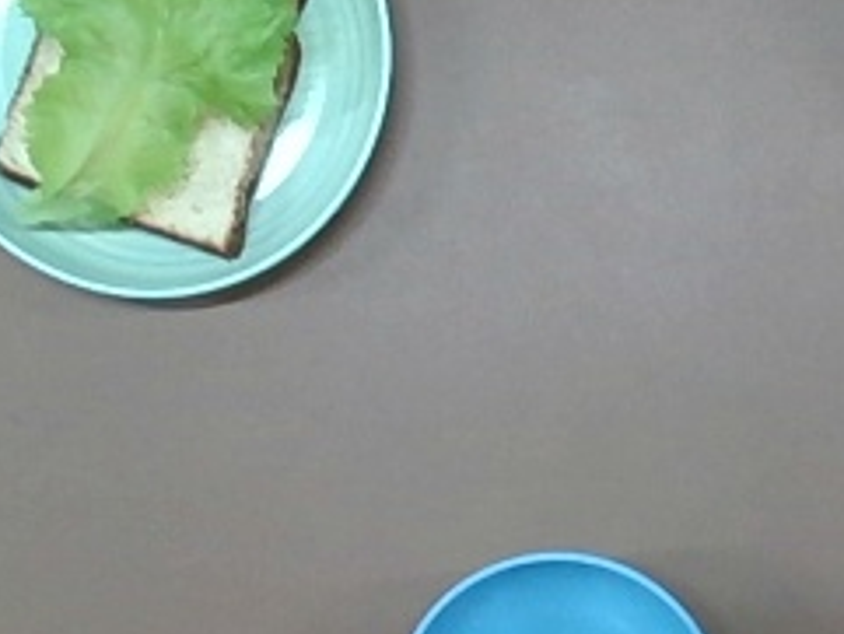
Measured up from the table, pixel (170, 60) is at 3.0 cm.
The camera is 58.5 cm above the table.
